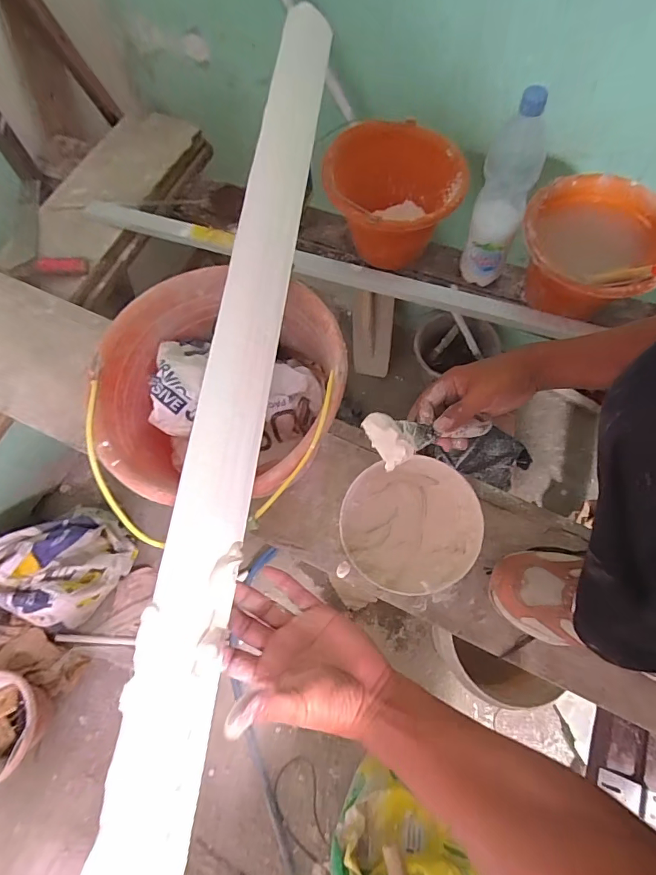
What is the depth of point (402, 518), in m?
0.534
